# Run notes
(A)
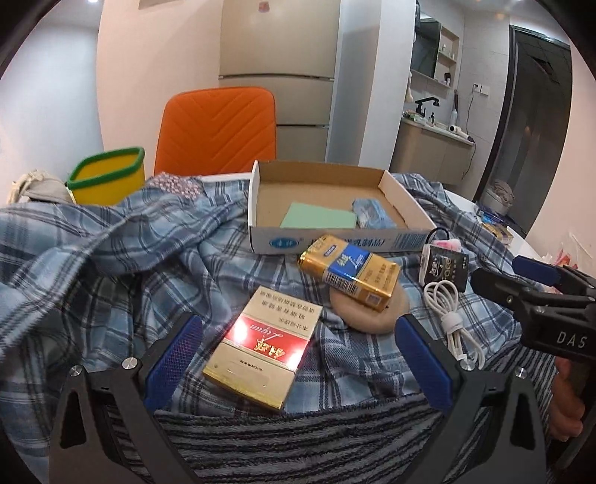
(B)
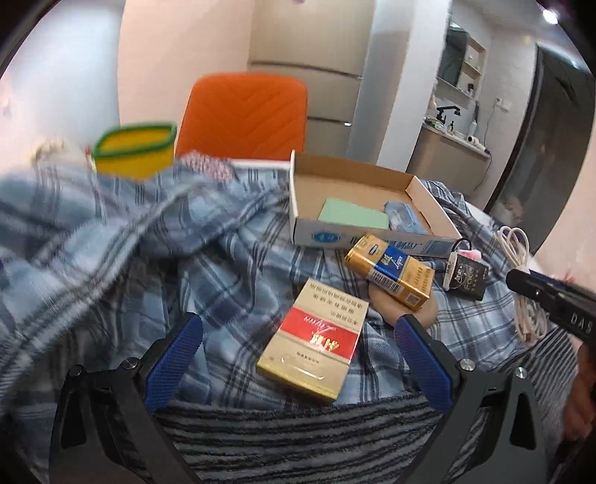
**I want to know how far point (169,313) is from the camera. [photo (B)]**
Approx. 16.5 cm.

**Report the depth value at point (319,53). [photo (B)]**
Approx. 70.8 cm.

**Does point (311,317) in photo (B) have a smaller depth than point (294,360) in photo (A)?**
Nope.

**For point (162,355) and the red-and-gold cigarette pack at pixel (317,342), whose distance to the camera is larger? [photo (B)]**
The red-and-gold cigarette pack at pixel (317,342).

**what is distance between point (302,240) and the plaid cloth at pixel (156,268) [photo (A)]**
Approx. 15.4 cm.

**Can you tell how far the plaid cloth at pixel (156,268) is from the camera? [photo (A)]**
Approx. 19.2 cm.

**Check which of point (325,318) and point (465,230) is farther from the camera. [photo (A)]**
Point (465,230).

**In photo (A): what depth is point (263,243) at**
Approx. 24.4 cm.

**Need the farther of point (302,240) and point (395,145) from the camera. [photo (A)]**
Point (395,145).

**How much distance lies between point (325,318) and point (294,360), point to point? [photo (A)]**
Approx. 6.0 cm.

